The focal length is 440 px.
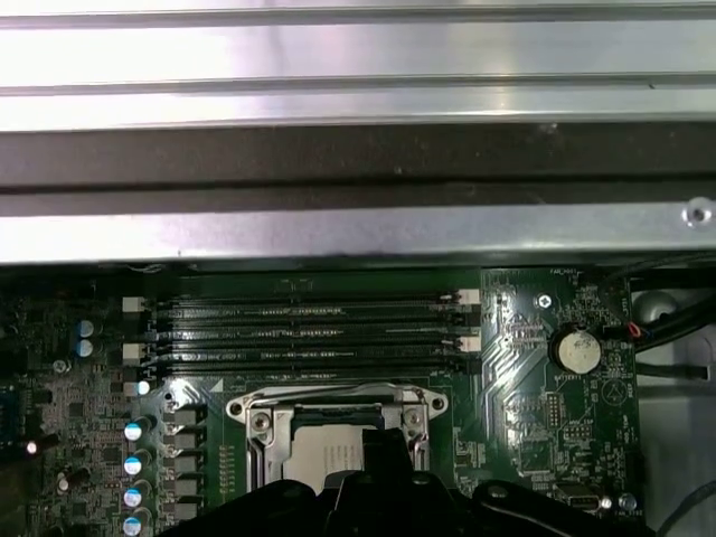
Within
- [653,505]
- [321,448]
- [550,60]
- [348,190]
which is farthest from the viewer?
[550,60]

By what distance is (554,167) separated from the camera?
62 mm

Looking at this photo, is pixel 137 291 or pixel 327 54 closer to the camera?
pixel 137 291

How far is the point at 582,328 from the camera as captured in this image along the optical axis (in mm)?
203

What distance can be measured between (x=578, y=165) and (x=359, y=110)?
0.193 m

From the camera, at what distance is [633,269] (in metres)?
0.213

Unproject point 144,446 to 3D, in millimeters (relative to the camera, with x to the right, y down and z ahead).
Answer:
(-99, 80, 203)

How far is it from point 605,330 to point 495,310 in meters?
0.054

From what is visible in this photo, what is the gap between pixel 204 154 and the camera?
0.200ft

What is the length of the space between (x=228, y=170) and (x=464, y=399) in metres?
0.177

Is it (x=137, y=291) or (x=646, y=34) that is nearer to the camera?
(x=137, y=291)

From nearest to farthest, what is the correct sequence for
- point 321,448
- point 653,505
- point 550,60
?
point 321,448 → point 653,505 → point 550,60

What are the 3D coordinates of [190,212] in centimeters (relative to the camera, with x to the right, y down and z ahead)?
(-2.3, -0.9, 6.2)

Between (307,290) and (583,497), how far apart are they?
0.513ft

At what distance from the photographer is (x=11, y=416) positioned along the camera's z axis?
7.92 inches

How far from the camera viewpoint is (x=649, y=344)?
0.220 metres

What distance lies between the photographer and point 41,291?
0.208 m

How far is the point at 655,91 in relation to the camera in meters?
0.240

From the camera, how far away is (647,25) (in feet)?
0.789

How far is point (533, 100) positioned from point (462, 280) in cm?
11.2

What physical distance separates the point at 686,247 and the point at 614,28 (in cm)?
23.9

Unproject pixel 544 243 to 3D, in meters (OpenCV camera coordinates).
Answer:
(0.027, -0.004, 0.063)
